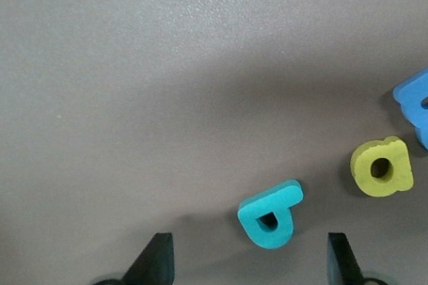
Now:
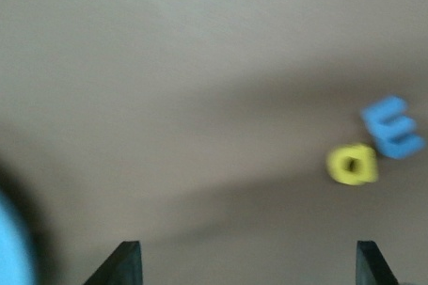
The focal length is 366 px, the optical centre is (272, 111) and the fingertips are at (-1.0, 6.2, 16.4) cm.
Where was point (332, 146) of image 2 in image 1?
[353, 143]
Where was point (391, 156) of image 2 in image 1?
out of view
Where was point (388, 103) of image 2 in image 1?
out of view
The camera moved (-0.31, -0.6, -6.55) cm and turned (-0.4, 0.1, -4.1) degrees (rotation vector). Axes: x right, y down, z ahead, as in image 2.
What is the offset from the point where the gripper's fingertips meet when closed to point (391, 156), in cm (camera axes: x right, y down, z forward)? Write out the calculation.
Same point in image 1: out of view, so can't triangulate
Estimated depth ~ 22.6 cm
Right of the camera = (x - centre x) * depth / focal length = (391 - 272) * 22.6 / 366 = 7.3 cm
Down from the camera = (y - centre y) * depth / focal length = (156 - 111) * 22.6 / 366 = 2.8 cm
Offset = (right, down, depth) - fingertips = (7.3, 2.8, 22.6) - (-1.0, 6.2, 16.4) = (8.3, -3.4, 6.2) cm
Between the fingers? no
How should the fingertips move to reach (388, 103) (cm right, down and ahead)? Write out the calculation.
Same point in image 1: out of view, so can't triangulate
Estimated depth ~ 22.1 cm
Right of the camera = (x - centre x) * depth / focal length = (388 - 272) * 22.1 / 366 = 7.0 cm
Down from the camera = (y - centre y) * depth / focal length = (103 - 111) * 22.1 / 366 = -0.5 cm
Offset = (right, down, depth) - fingertips = (7.0, -0.5, 22.1) - (-1.0, 6.2, 16.4) = (8.0, -6.7, 5.7) cm
Between the fingers? no
